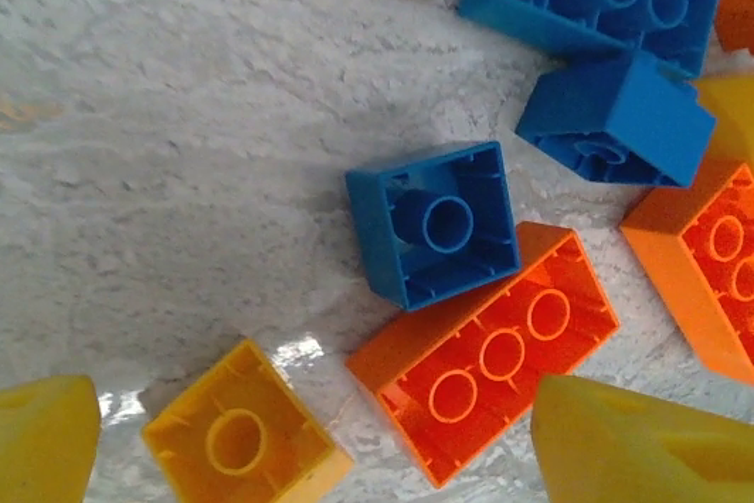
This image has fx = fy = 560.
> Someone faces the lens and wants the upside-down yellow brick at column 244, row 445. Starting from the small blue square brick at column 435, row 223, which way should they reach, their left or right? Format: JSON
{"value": "right"}
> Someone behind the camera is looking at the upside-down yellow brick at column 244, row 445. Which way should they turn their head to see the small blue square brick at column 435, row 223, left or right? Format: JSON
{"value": "right"}
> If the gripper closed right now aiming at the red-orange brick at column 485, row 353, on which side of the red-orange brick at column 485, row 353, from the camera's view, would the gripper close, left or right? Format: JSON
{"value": "left"}
